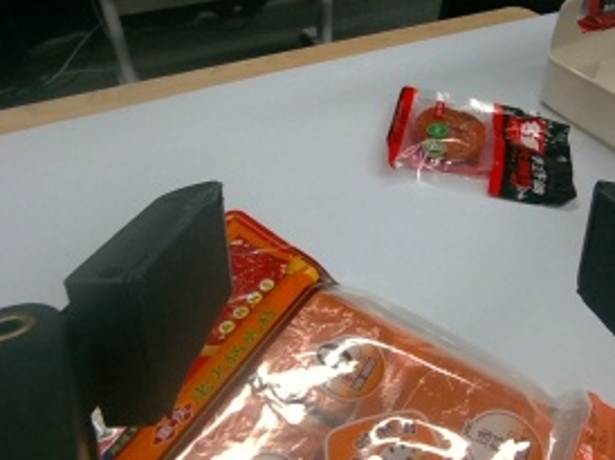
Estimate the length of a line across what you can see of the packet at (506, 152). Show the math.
Actual size ≈ 15.3 cm
Edges: (390, 123), (571, 168)
Apparent size = √((571 - 390)² + (168 - 123)²) = 187 px
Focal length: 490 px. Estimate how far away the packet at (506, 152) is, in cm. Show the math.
Depth = focal length · actual size / apparent size = 490 · 15.3 / 187 = 40.1 cm
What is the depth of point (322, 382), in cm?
23.4
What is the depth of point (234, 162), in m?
0.380
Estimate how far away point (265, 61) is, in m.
0.535
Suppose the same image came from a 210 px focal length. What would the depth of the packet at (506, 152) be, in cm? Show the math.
Depth = focal length · actual size / apparent size = 210 · 15.3 / 187 = 17.2 cm
